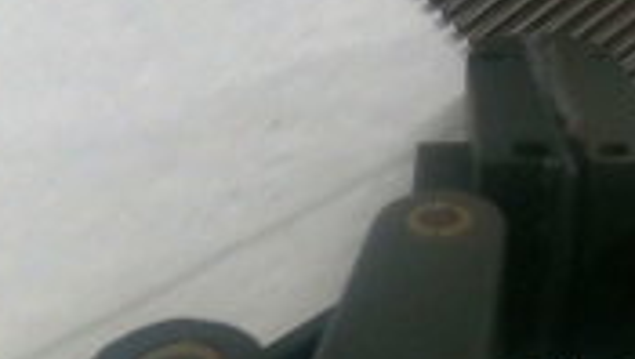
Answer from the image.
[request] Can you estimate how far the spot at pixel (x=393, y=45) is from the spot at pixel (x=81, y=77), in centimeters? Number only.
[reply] 4.0
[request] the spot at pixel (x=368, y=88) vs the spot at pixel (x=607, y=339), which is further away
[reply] spot at pixel (x=368, y=88)
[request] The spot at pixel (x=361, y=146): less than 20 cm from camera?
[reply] yes
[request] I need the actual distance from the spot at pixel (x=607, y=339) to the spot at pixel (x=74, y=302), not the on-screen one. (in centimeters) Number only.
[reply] 6.7
